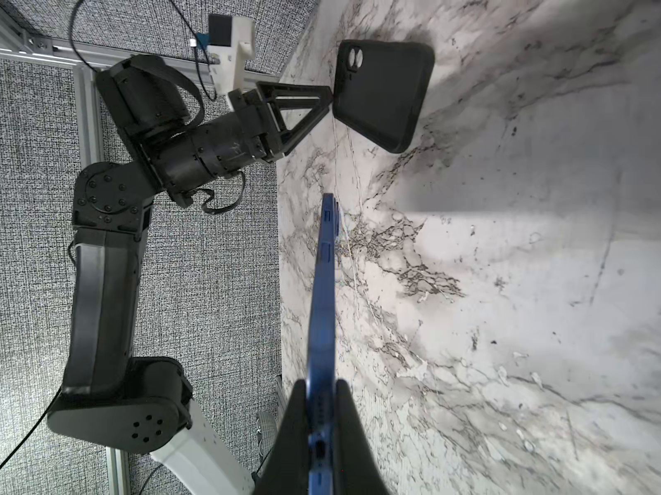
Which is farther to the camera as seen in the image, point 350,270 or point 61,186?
point 61,186

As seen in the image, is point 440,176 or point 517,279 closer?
point 517,279

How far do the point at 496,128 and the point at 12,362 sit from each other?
901 millimetres

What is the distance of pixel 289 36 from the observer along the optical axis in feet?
1.677

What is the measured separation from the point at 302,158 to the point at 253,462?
801mm

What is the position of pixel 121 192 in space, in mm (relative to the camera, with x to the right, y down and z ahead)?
(-217, -54, 280)

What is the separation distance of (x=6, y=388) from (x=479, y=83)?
3.059ft

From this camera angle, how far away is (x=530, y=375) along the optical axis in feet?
0.487

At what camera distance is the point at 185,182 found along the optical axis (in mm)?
303

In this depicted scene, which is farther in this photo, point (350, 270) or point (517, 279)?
point (350, 270)

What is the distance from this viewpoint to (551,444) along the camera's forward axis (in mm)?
142

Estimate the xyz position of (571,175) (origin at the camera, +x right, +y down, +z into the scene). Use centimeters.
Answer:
(10.8, -3.0, 12.6)

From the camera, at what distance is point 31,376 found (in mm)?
577

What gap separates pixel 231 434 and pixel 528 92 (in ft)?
2.991

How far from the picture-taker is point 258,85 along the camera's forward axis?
273 millimetres

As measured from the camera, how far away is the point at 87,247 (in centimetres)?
28.1

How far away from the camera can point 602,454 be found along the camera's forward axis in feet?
0.407
